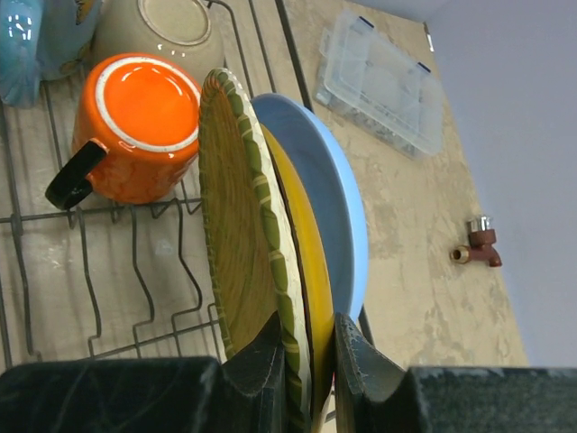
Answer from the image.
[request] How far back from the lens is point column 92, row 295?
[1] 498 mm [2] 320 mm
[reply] 2
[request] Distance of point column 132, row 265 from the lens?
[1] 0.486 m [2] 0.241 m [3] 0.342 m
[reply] 3
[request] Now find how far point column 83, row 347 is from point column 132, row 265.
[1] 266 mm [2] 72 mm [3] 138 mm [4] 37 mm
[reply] 2
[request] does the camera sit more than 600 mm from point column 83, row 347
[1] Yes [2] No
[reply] 2
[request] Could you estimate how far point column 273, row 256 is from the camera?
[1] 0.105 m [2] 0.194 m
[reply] 1
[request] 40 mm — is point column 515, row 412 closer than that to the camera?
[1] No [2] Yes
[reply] 2
